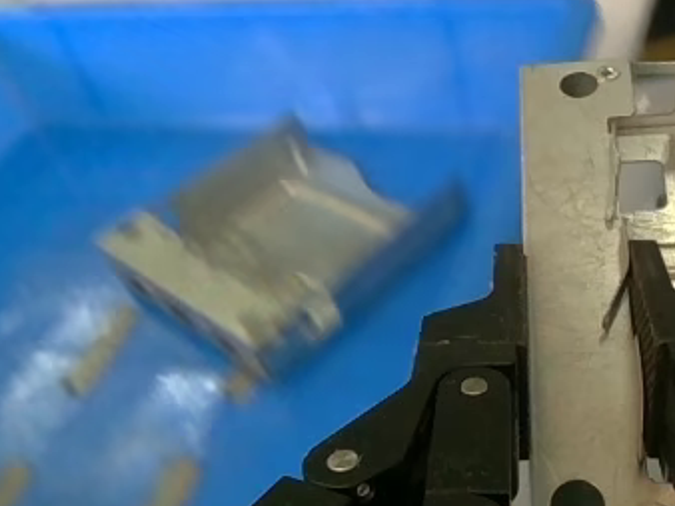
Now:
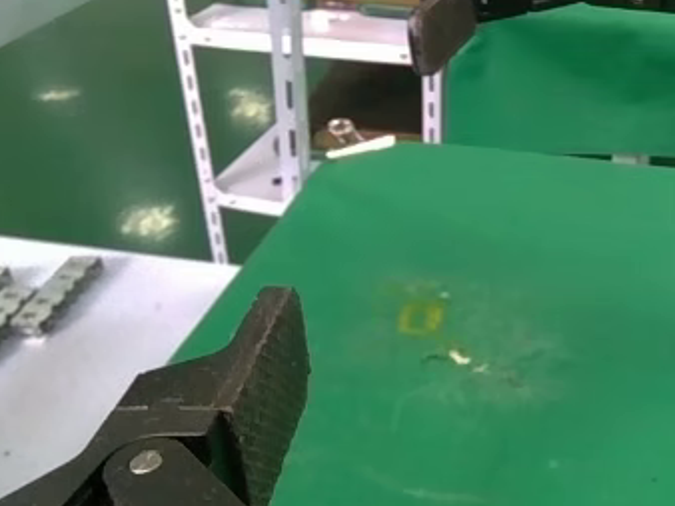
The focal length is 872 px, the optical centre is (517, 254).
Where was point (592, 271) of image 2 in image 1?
out of view
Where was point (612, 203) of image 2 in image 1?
out of view
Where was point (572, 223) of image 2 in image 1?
out of view
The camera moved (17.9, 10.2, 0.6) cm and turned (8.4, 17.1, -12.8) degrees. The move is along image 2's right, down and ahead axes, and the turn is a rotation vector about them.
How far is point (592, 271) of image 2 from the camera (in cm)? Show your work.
In image 1: out of view, so can't triangulate
Depth by eye ≈ 72.5 cm
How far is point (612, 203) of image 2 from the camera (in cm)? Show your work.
In image 1: out of view, so can't triangulate
Depth by eye ≈ 81.6 cm
